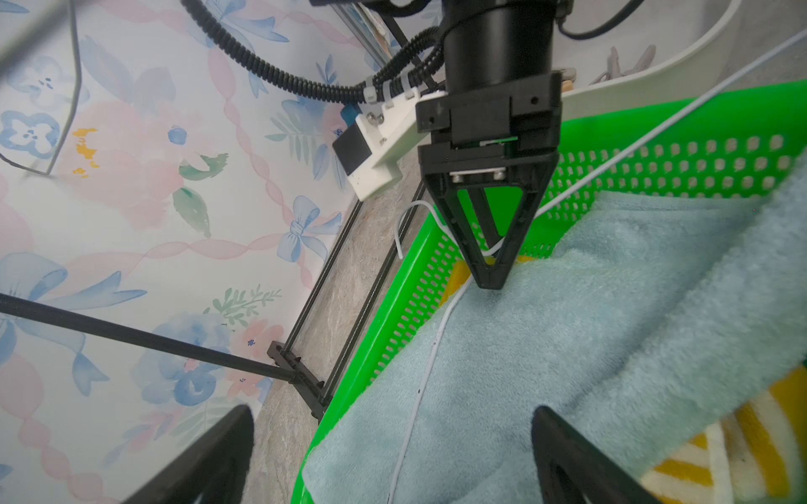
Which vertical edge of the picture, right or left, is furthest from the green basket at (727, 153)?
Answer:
left
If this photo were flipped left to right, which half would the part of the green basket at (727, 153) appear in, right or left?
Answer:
left
